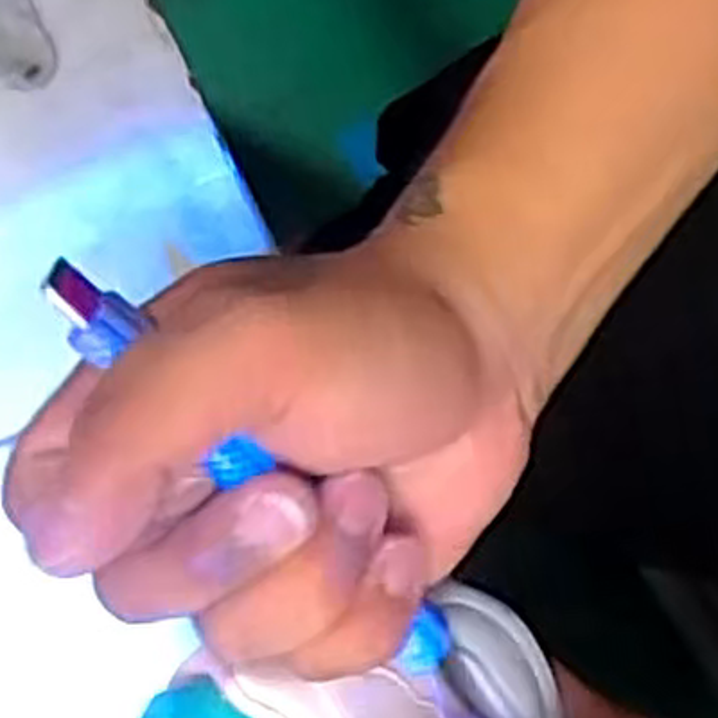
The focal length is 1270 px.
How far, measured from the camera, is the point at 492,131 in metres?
0.309

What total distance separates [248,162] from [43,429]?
3.237 feet

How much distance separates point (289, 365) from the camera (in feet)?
0.861

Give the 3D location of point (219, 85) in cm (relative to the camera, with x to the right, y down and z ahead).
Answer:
(-13.6, -26.8, 123.6)

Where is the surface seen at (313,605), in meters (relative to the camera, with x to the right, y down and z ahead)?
(-0.010, 0.054, 0.280)

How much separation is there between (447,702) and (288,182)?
97.2cm

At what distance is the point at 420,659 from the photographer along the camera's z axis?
0.301 m

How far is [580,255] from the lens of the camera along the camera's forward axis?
31.2 centimetres

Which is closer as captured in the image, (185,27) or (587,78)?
(587,78)

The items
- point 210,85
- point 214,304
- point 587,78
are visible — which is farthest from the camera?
point 210,85

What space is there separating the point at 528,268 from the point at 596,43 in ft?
0.192

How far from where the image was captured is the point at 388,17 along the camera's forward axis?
1.274 metres

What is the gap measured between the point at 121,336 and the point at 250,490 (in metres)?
0.043

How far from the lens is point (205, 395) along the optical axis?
0.257 meters

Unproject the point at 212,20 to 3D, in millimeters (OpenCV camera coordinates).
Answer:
(-145, -335, 1248)

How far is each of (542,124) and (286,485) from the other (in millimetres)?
112

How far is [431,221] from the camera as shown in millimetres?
300

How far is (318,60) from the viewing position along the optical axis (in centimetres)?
126.3

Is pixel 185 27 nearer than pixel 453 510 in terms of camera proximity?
No

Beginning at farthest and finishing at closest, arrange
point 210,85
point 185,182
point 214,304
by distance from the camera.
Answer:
1. point 210,85
2. point 185,182
3. point 214,304

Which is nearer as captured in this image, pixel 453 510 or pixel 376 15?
pixel 453 510

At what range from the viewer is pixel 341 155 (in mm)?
1265

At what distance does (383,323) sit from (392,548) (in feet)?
0.172
